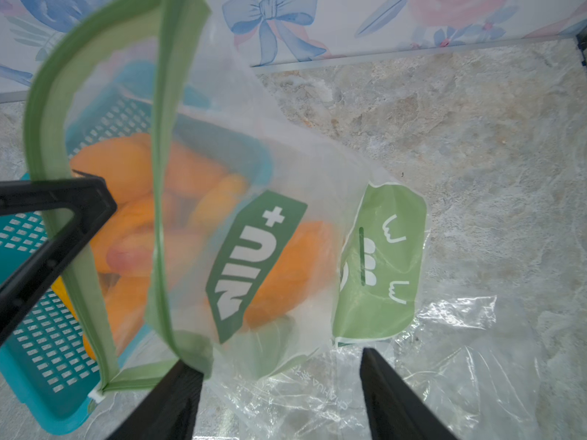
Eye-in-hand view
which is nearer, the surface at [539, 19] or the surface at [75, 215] The surface at [75, 215]
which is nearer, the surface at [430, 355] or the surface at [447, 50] The surface at [430, 355]
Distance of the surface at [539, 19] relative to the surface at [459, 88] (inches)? Approx. 5.8 inches
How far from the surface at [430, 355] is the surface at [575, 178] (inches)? Approx. 12.4 inches
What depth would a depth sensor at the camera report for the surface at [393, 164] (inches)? Approx. 15.3 inches
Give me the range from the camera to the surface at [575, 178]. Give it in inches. Approx. 14.3 inches
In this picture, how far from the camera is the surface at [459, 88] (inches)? Approx. 16.2 inches
